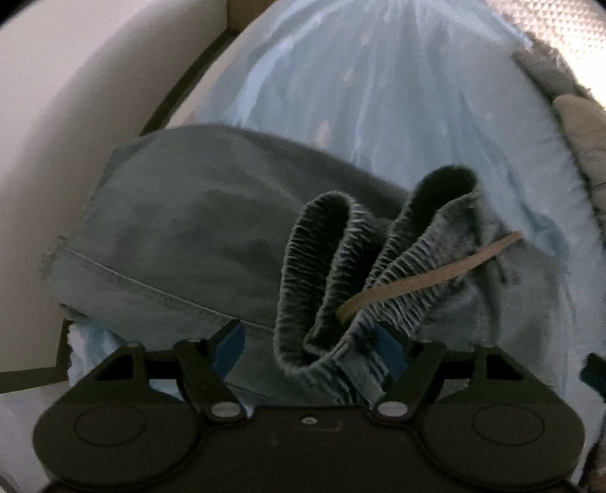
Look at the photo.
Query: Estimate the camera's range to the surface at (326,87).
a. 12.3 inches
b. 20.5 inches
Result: a
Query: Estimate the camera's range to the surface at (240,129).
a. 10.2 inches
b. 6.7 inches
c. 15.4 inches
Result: a
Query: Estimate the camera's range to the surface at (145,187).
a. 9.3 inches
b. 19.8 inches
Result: a
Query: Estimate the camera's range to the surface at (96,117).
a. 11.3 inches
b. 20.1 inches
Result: b
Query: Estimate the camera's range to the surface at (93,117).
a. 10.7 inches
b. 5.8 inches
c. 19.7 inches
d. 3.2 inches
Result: c
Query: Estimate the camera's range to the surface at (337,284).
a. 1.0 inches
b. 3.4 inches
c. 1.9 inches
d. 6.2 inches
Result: d
